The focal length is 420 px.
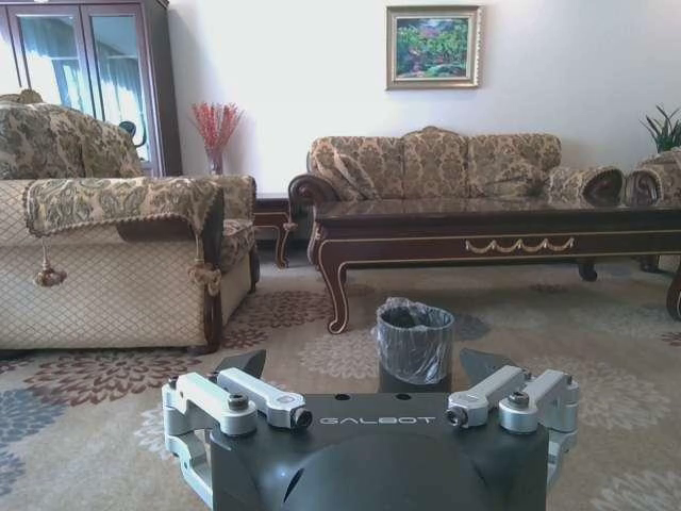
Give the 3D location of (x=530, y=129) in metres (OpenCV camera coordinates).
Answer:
(1.628, -1.140, 3.603)

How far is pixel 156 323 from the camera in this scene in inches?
60.08

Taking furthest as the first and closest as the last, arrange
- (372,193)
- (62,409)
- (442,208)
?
1. (372,193)
2. (442,208)
3. (62,409)

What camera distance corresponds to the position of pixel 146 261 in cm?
147.3

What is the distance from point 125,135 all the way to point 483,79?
2827 millimetres

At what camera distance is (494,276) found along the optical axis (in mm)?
2642

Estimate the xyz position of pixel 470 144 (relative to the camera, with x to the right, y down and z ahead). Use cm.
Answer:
(104.3, -94.7, 338.5)

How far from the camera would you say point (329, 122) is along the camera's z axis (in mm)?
3578

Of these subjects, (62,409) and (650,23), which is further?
(650,23)

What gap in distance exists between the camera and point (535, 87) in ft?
11.60

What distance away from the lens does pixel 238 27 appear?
340.3cm

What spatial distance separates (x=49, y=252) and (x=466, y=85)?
3260 millimetres

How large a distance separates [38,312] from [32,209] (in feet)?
1.38

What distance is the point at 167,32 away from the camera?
335.2cm

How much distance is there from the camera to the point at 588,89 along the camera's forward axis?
139.28 inches

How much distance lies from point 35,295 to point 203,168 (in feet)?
7.61

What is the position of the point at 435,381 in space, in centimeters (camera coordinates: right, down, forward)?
(24.8, 31.8, 110.9)

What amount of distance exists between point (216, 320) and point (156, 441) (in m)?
0.60

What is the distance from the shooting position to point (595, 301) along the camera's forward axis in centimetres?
208.8

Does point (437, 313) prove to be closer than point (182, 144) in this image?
Yes

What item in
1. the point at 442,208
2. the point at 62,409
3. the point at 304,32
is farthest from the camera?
the point at 304,32

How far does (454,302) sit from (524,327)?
415mm

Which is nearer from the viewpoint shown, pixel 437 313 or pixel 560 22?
pixel 437 313
